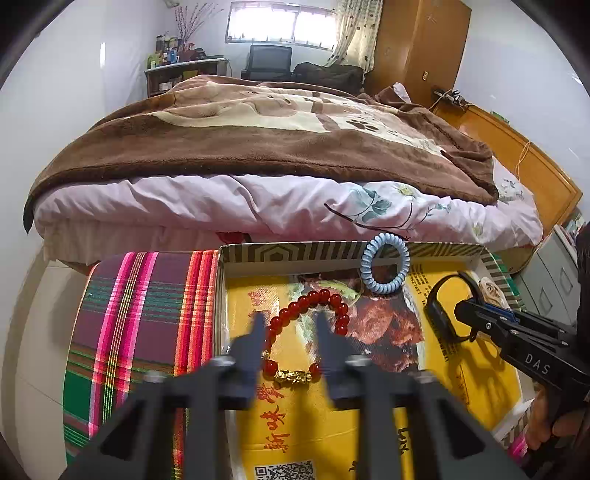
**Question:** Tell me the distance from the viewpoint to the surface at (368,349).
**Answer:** Roughly 6.3 in

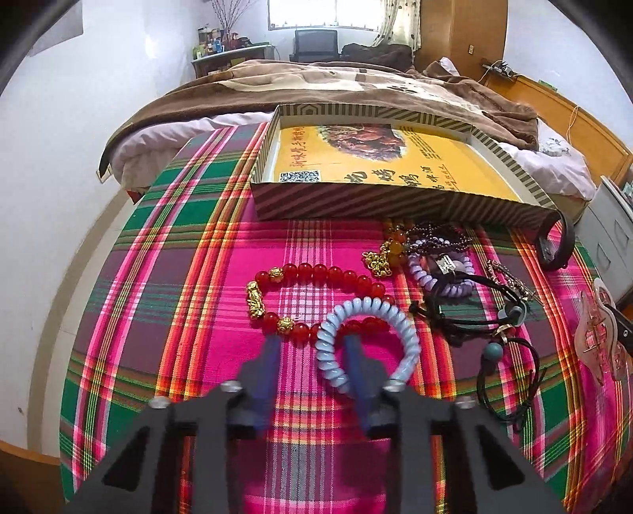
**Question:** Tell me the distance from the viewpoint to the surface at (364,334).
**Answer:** Roughly 5.1 in

